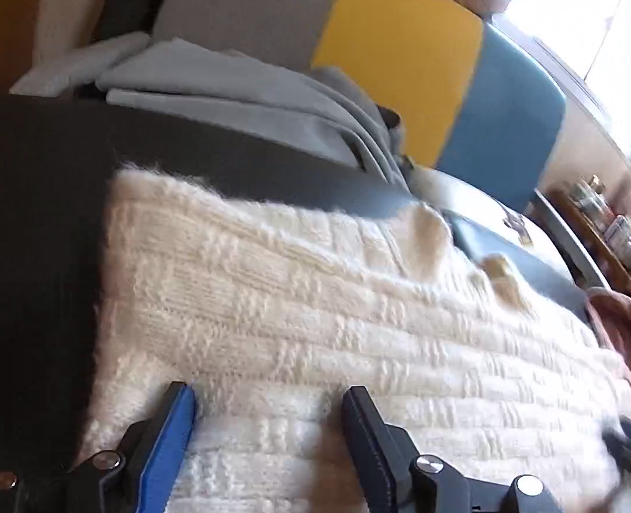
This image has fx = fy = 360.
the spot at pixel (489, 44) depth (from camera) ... 29.3 inches
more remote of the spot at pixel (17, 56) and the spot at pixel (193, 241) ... the spot at pixel (17, 56)
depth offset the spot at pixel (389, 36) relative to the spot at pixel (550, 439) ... 22.6 inches
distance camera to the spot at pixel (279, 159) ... 12.3 inches
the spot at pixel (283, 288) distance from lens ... 5.6 inches
